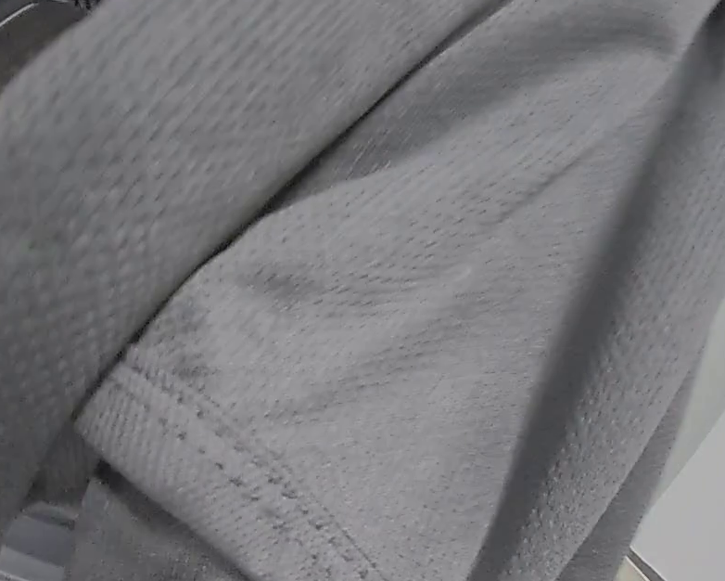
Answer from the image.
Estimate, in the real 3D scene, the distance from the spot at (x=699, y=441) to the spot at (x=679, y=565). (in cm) My estimate is 61.3 cm.
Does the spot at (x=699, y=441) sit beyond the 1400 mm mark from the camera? yes
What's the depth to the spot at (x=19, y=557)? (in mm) The depth is 179 mm.
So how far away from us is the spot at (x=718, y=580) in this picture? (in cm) Roughly 159.2 cm from the viewpoint.
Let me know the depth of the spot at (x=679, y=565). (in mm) Around 1751 mm.
